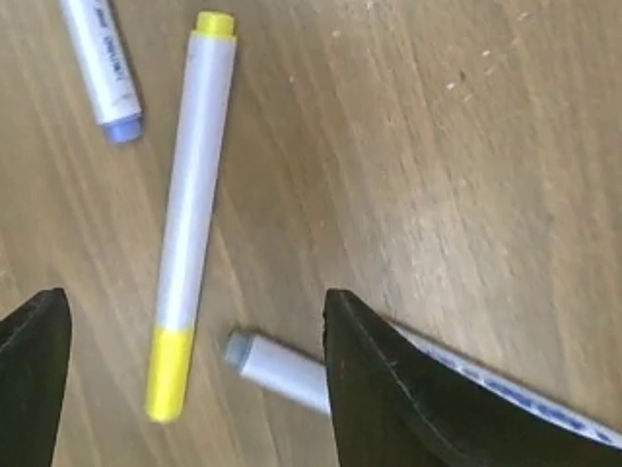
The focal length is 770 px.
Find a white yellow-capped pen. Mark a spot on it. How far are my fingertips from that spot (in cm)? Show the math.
Where the fingertips would meet: at (193, 309), depth: about 14.9 cm
White yellow-capped pen: at (212, 43), depth: about 21.0 cm
Ahead = object depth - fingertip depth = 21.0 - 14.9 = 6.1 cm
Right of the fingertips: about 0.3 cm
Down from the fingertips: about -6.5 cm
Straight-line distance = sqrt(ahead^2 + right^2 + down^2) = sqrt(6.1^2 + 0.3^2 + (-6.5)^2) = 8.9 cm
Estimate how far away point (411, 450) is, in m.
0.078
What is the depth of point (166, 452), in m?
0.248
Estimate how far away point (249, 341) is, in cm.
23.1
